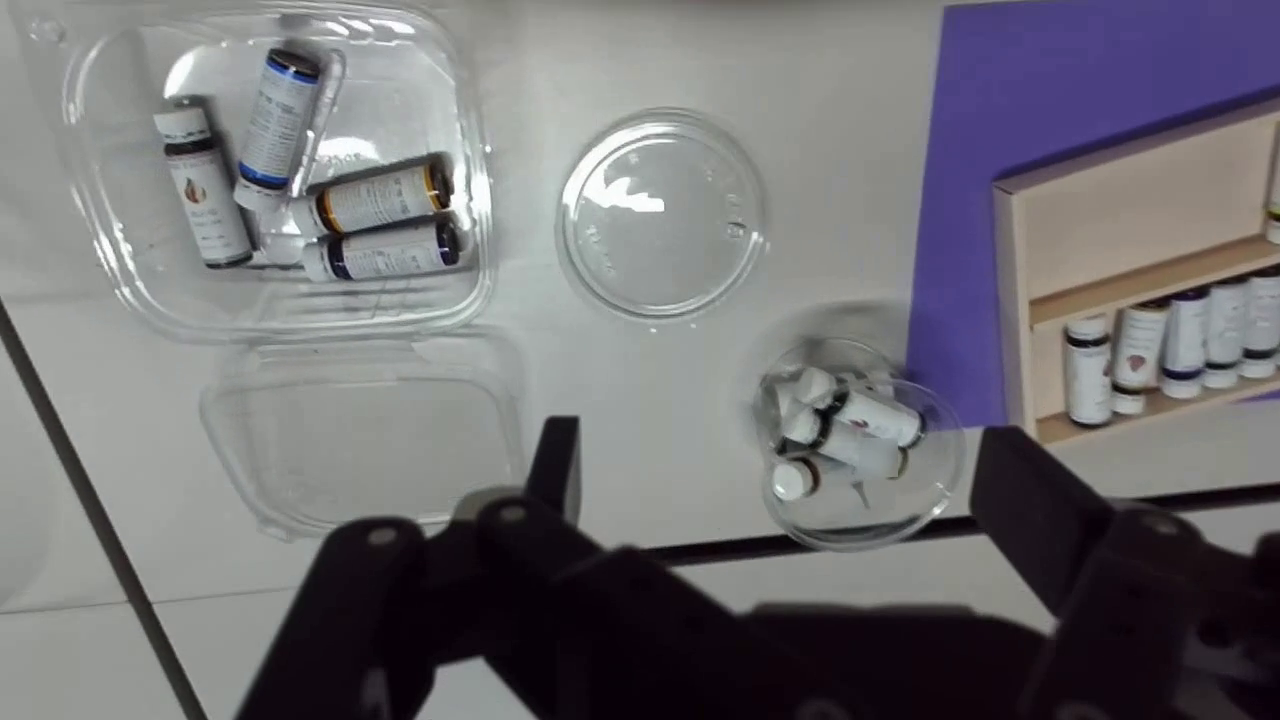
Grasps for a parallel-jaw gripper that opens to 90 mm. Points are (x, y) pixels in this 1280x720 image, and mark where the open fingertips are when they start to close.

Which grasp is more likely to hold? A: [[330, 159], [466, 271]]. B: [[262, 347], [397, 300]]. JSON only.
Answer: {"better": "A", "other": "misses"}

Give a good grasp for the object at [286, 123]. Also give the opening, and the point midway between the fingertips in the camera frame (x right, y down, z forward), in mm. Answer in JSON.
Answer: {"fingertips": [[337, 162], [364, 285]], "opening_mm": 68, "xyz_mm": [-157, -74, 396]}

